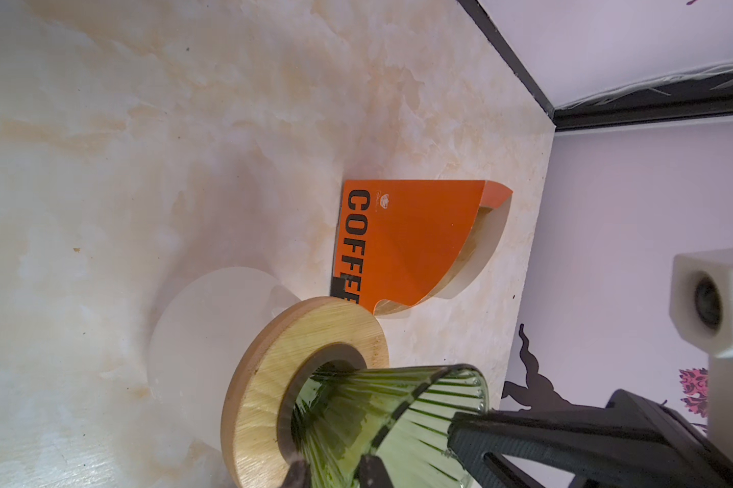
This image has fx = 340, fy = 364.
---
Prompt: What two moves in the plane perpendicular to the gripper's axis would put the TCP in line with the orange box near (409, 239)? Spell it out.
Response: fifty-six millimetres right / eight millimetres up

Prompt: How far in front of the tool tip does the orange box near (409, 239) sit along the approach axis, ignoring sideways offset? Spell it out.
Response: one hundred sixty-six millimetres

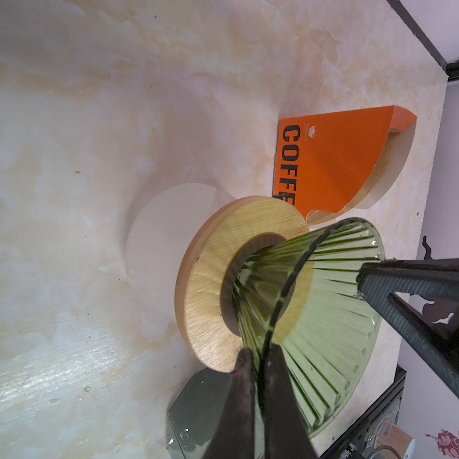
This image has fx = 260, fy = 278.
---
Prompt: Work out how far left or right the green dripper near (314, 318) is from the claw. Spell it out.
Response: thirty-six millimetres right

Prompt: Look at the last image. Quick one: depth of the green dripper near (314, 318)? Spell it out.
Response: one hundred fifty-three millimetres

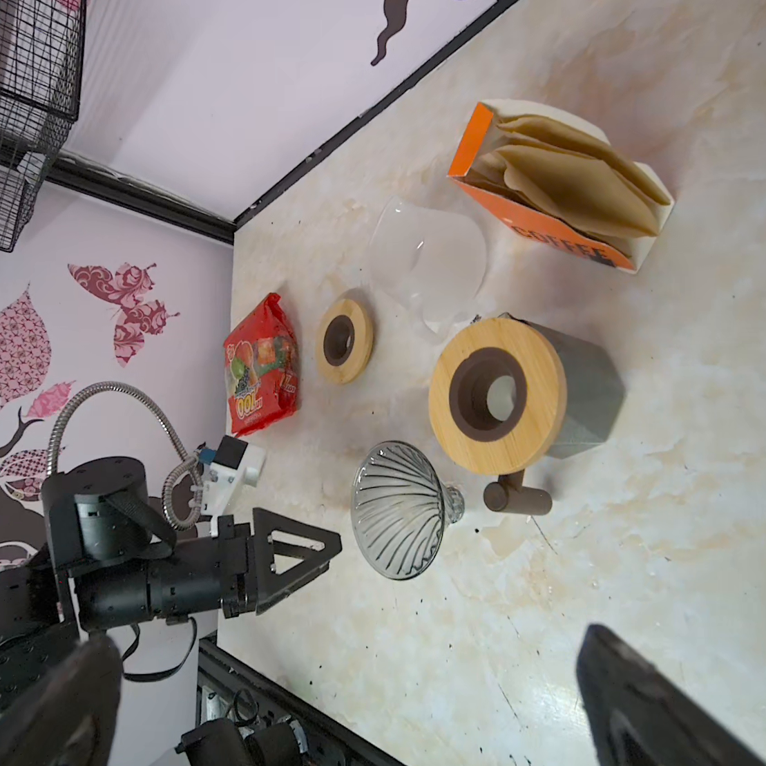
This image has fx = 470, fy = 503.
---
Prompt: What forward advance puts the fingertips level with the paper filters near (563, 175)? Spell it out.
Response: three hundred six millimetres

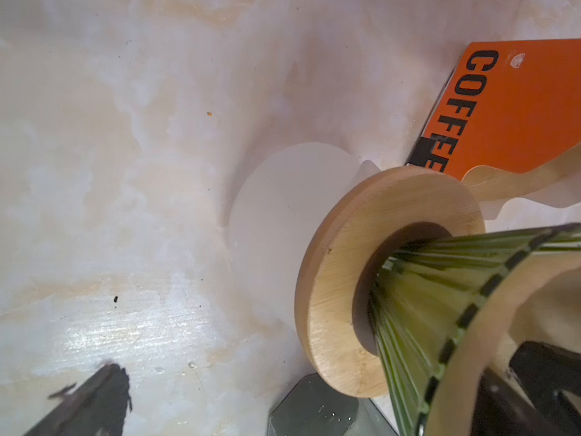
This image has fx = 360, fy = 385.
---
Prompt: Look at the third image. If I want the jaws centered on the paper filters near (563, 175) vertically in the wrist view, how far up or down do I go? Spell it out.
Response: sixty-six millimetres up

